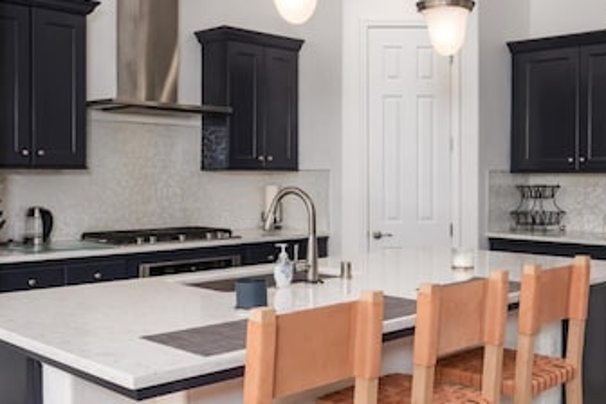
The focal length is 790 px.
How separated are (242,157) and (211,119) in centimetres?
34

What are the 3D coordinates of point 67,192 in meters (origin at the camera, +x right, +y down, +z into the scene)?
(-1.43, -0.06, 4.83)

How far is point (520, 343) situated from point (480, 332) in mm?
262

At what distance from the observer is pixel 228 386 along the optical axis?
2142 millimetres

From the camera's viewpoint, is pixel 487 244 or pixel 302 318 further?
pixel 487 244

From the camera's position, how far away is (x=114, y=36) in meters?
4.99

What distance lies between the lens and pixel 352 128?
18.2 ft

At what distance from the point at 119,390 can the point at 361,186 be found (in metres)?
3.96

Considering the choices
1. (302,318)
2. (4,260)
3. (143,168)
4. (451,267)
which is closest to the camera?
(302,318)

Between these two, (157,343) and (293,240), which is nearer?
(157,343)

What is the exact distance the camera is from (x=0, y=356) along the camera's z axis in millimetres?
2136

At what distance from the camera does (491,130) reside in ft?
18.4

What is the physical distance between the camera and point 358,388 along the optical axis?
76.3 inches

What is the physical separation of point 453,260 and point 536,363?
2.35ft

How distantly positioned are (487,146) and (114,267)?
2762mm

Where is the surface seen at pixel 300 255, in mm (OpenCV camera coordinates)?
(-16, 366, 5436)

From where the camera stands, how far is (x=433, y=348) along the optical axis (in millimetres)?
2107

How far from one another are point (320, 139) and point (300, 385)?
4.12m

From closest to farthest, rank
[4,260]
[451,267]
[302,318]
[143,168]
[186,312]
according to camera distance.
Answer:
1. [302,318]
2. [186,312]
3. [451,267]
4. [4,260]
5. [143,168]

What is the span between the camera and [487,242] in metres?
5.54

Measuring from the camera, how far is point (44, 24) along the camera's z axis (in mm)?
4378

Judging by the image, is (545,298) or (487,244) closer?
(545,298)

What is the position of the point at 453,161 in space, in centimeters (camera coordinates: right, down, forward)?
(107, -29, 553)
